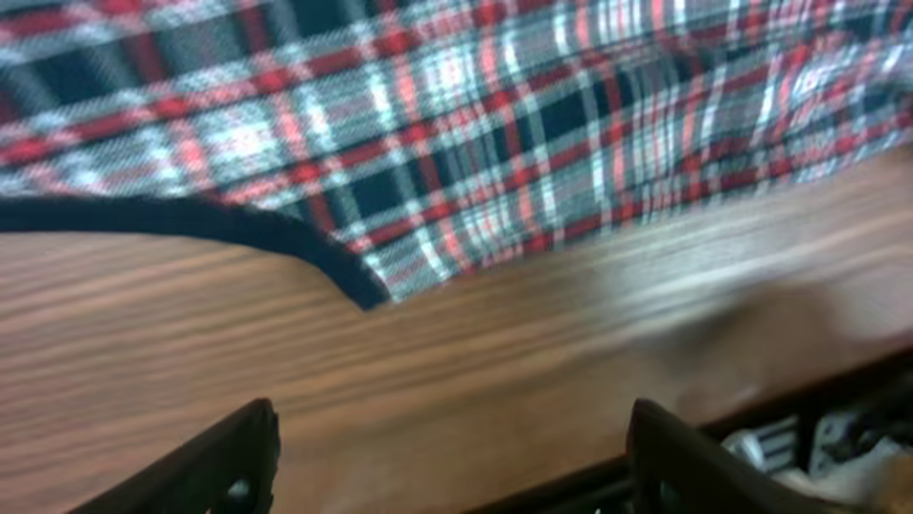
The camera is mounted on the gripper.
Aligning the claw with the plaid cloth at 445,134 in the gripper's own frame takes 0.2 in left and 1.3 in up.
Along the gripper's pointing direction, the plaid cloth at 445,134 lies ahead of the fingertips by 5.1 in.
